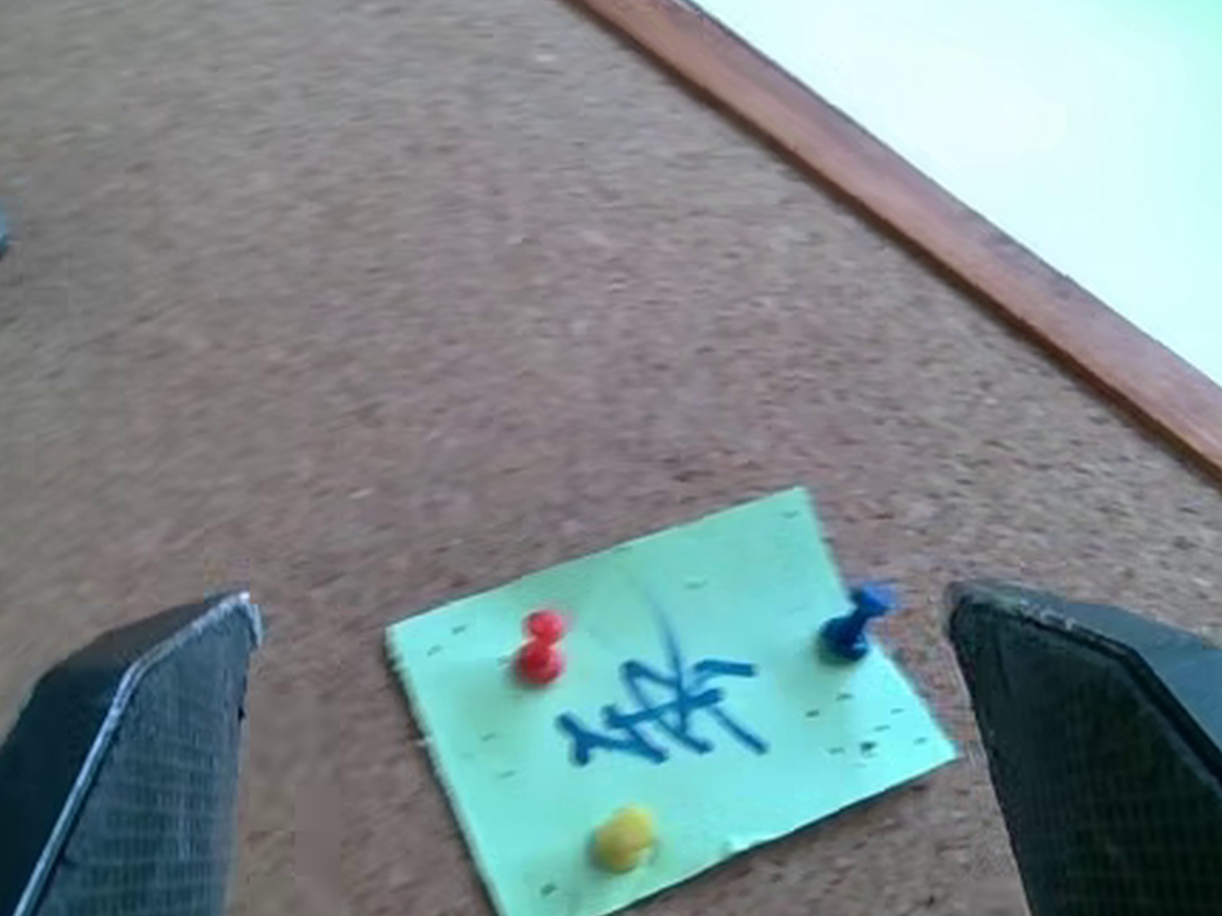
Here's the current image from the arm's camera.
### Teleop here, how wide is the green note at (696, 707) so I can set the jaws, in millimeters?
The green note at (696, 707): about 63 mm.

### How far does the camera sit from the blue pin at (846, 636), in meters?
That's 0.177 m.

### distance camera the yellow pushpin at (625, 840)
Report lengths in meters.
The depth is 0.158 m.

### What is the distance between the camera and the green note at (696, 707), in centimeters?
Approximately 17.3 cm.

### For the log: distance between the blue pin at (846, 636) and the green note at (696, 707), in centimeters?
That's roughly 2.7 cm.

